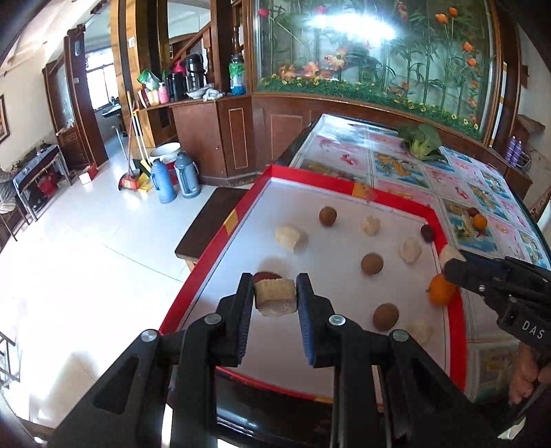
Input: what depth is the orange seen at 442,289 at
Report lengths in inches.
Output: 6.0 inches.
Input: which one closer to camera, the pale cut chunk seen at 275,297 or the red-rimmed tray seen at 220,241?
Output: The pale cut chunk.
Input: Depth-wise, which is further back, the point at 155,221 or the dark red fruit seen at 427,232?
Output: The point at 155,221.
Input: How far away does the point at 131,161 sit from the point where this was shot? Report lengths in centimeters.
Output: 179.7 centimeters.
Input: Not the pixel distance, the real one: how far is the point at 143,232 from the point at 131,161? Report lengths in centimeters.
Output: 103.9 centimeters.
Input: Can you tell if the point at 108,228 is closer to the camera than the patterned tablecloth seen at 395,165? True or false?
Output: False.
